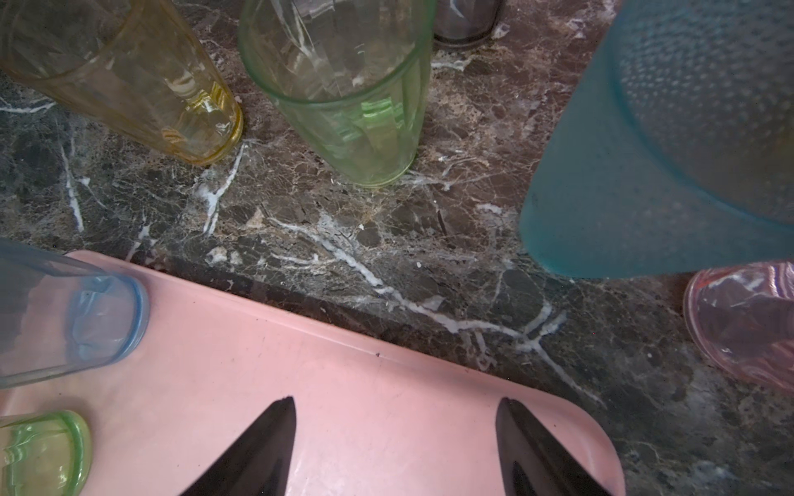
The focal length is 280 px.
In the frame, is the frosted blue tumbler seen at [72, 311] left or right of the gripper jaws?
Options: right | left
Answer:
left
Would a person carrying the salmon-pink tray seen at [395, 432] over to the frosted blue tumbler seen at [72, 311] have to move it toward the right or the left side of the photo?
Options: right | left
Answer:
left
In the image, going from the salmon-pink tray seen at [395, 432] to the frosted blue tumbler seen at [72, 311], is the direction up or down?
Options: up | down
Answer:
up
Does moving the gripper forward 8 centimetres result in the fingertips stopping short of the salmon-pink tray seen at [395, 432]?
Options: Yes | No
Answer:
No
